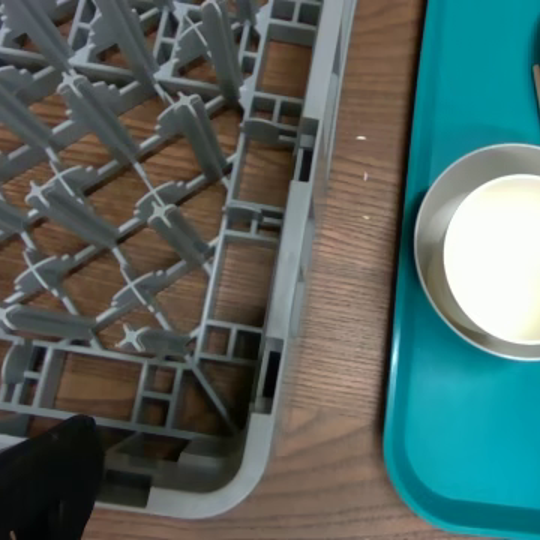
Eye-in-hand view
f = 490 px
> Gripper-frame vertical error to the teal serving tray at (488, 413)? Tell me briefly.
It's 13.3 cm down in the gripper's frame.
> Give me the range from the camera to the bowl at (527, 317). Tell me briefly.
Estimated at 21.6 cm.
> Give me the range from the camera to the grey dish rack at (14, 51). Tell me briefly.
Estimated at 28.8 cm.
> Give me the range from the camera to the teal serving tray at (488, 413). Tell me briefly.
Estimated at 29.3 cm.
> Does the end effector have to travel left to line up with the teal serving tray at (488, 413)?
no
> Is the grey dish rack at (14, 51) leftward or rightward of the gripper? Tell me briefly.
Should be left.
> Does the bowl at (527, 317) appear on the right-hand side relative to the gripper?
yes
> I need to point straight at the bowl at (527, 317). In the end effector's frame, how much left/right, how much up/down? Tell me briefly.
Move the gripper 8.5 cm right and 4.1 cm down.
